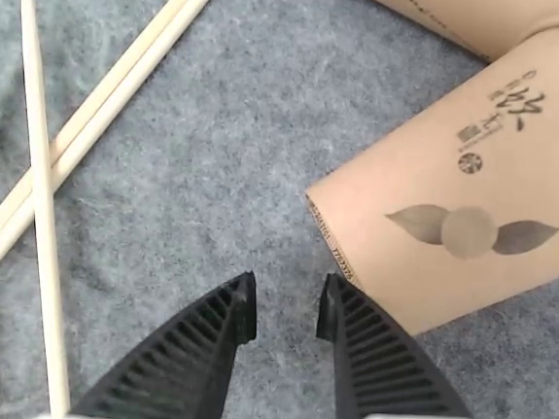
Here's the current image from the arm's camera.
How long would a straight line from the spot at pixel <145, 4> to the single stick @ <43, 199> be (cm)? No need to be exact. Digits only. 9
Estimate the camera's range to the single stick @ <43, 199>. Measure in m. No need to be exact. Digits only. 0.15
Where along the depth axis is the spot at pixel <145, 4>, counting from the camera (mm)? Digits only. 177
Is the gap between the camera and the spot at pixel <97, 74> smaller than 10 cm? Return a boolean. false
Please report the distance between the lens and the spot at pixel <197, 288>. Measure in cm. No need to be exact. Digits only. 16
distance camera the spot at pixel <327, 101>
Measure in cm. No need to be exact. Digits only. 17
